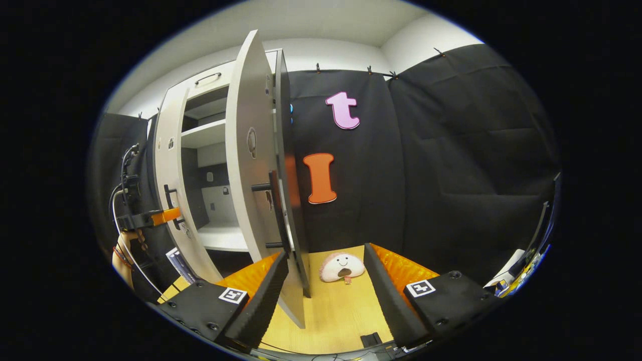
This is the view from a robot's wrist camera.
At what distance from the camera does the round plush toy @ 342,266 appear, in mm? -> 196
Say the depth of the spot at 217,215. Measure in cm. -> 22.6
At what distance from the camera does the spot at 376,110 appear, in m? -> 0.277
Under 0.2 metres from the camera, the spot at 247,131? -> yes
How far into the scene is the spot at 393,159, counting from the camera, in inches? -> 11.4
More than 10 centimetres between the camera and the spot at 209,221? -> yes
